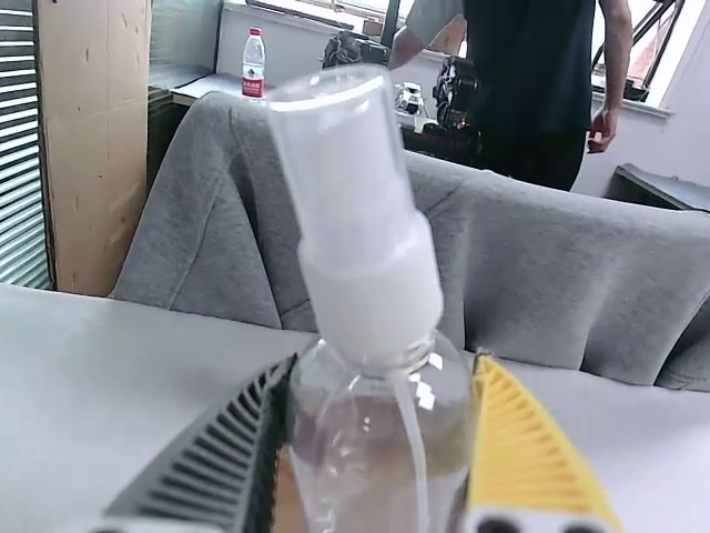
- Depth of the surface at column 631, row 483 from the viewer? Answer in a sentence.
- The camera is separated from the surface at column 631, row 483 by 37 centimeters.
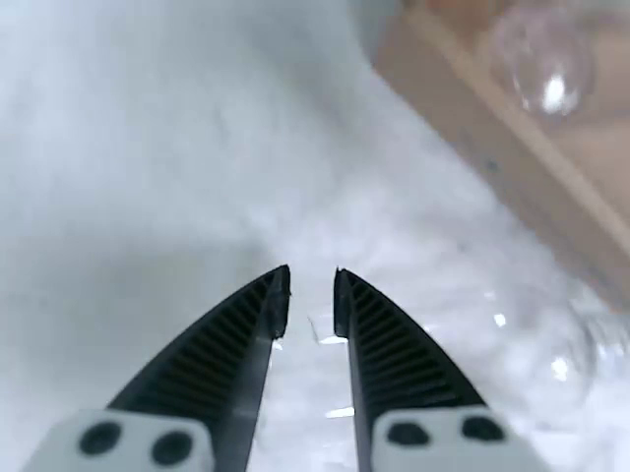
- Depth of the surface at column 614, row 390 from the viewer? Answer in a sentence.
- The camera is separated from the surface at column 614, row 390 by 16 centimeters.
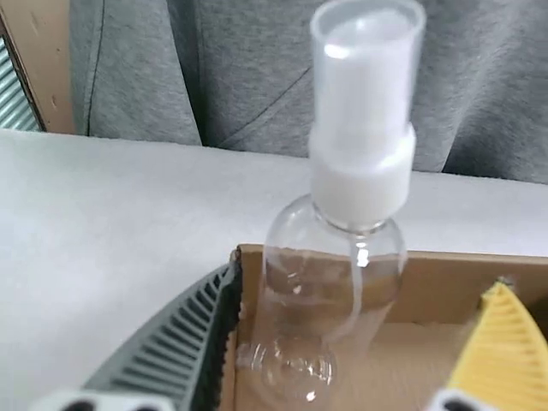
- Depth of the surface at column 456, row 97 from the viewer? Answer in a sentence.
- The camera is separated from the surface at column 456, row 97 by 23 centimeters.
